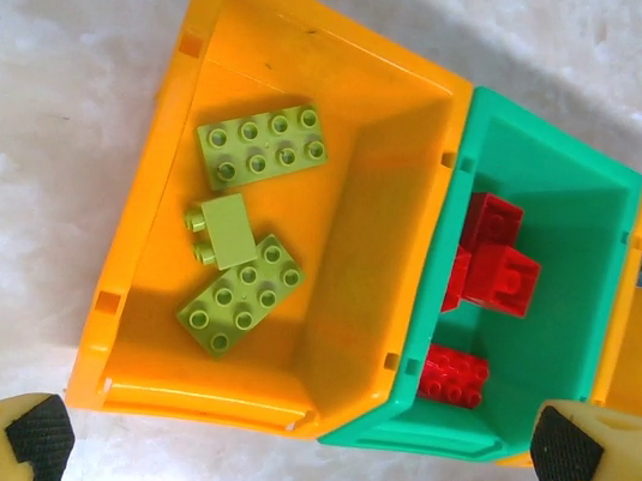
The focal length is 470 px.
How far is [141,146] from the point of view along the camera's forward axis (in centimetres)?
22.3

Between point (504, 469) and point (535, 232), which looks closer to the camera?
point (535, 232)

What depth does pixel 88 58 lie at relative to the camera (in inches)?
8.30

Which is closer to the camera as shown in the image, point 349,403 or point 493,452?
point 349,403

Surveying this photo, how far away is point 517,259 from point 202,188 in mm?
174

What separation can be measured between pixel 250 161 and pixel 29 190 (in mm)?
101

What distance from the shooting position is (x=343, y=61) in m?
0.193

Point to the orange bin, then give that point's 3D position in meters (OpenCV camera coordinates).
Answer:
(363, 246), at (0.020, 0.003, 0.231)

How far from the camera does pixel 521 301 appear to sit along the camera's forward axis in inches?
10.62

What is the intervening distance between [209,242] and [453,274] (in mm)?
124

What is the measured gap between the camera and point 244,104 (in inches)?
9.41

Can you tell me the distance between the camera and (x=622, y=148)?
0.366 metres

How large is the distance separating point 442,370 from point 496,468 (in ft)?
0.387

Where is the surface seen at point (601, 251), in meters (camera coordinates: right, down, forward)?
(0.148, 0.006, 0.255)

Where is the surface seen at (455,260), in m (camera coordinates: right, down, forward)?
(0.068, 0.010, 0.245)

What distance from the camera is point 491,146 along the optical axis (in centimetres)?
24.4

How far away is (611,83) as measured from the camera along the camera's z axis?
1.166 ft

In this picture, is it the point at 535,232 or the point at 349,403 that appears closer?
the point at 349,403
